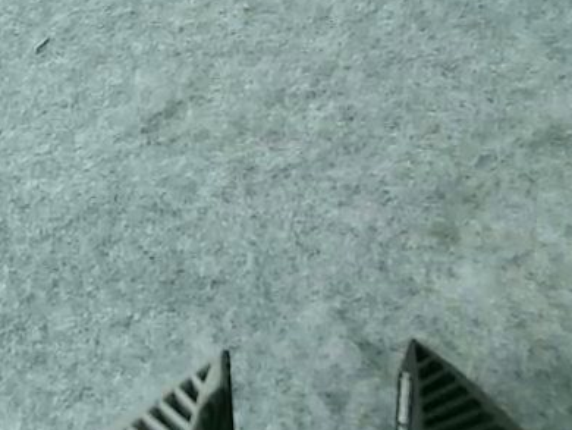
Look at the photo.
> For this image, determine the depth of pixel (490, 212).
18.5 cm
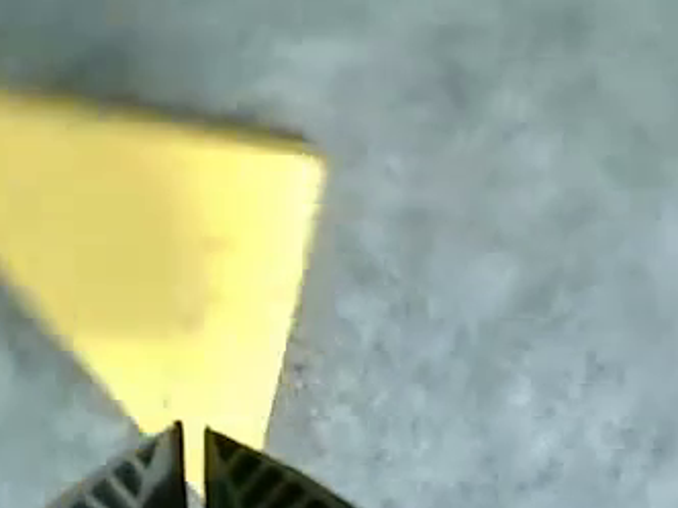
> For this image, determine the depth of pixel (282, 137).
14.1 cm
